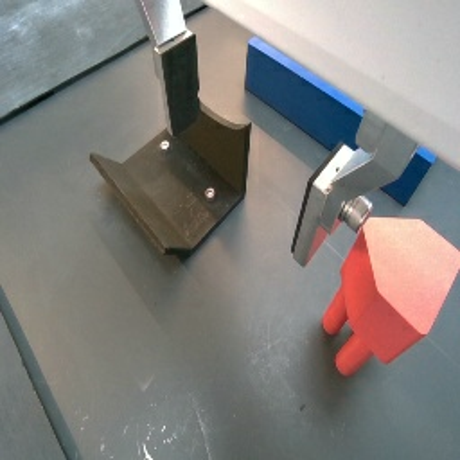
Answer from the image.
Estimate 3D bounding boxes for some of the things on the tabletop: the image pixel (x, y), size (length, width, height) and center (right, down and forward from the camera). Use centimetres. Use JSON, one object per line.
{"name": "black plastic bracket", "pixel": [178, 189], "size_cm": [11.6, 10.3, 6.3], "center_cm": [-6.1, -4.6, 27.6]}

